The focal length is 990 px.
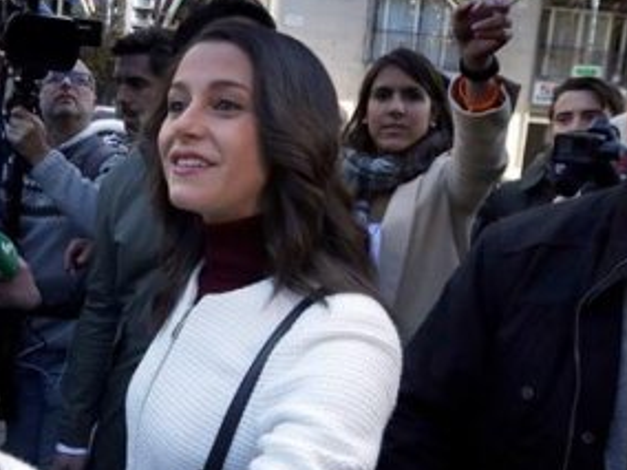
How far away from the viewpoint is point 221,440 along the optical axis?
4.44ft

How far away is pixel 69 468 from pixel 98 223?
66 centimetres

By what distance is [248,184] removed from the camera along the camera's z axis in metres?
1.65

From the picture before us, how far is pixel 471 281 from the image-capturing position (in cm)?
180

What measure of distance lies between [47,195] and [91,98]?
1.01m

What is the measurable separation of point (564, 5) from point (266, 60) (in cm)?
2397

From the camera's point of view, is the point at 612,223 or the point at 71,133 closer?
the point at 612,223

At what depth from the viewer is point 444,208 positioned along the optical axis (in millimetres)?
2800

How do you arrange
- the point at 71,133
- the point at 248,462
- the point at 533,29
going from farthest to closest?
the point at 533,29 > the point at 71,133 > the point at 248,462

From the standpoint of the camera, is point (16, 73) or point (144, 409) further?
point (16, 73)

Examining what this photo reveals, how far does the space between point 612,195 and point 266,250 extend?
62 cm

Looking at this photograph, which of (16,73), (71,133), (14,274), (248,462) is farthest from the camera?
(71,133)

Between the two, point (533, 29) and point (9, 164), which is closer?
point (9, 164)

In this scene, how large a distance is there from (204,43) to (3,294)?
1.51 metres

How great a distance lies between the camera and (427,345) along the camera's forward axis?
5.93ft

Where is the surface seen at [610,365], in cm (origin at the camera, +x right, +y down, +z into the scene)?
(46, 21, 162)

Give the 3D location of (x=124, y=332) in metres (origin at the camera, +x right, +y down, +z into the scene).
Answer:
(-0.47, 0.24, 2.45)

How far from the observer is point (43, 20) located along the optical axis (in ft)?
9.68

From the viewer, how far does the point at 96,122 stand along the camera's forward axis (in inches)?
153

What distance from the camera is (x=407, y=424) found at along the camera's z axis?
5.79 feet

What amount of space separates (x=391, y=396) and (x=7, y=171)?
2.12 metres

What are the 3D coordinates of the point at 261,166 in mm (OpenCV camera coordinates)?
(-88, -114, 1659)

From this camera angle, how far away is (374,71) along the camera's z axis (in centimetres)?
338
